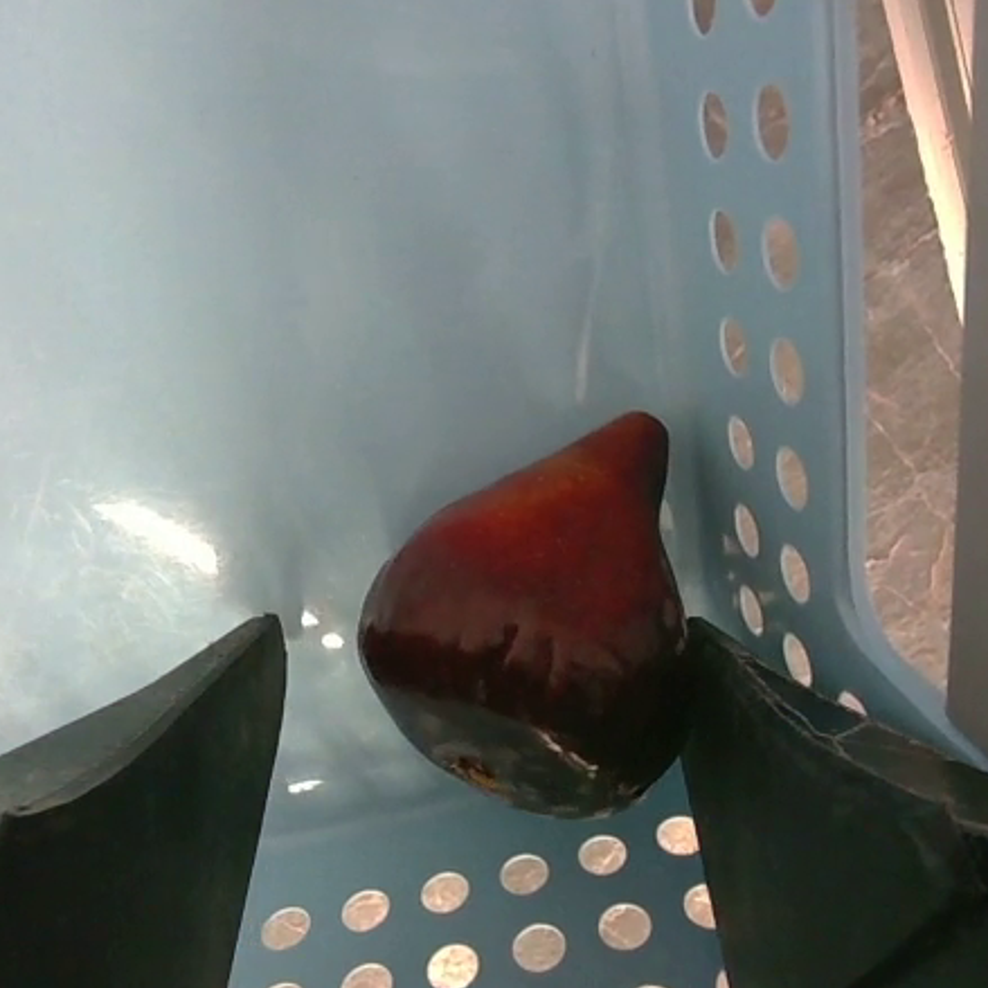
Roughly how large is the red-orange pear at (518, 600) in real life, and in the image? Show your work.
Physical size ≈ 5.3 cm
Edges: (507, 476), (538, 810)
Size in pixels = sqrt((538 - 507)^2 + (810 - 476)^2) = 335 px
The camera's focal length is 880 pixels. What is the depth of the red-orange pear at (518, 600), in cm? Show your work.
Depth = focal length * physical size / size in pixels = 880 * 5.3 / 335 = 13.9 cm
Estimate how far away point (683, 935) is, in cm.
14.1
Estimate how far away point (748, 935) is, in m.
0.106
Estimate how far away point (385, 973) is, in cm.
15.0
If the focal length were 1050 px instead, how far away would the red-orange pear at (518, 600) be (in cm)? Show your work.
Depth = focal length * physical size / size in pixels = 1050 * 5.3 / 335 = 16.6 cm
